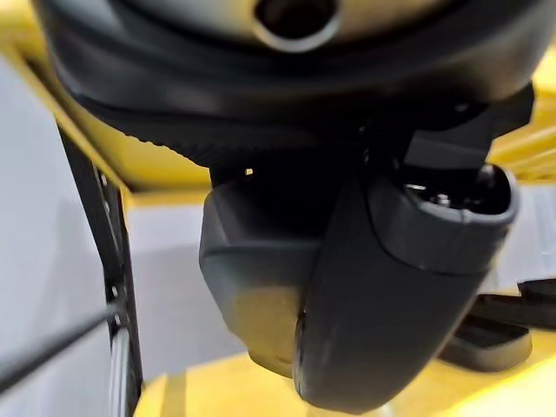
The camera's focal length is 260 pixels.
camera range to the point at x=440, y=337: 7 centimetres
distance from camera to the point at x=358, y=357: 8 centimetres
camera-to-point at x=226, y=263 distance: 8 centimetres
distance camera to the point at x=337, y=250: 7 centimetres
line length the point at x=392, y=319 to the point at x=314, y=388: 4 centimetres
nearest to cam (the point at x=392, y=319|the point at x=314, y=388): The point at x=392, y=319
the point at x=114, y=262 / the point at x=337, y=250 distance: 66 centimetres
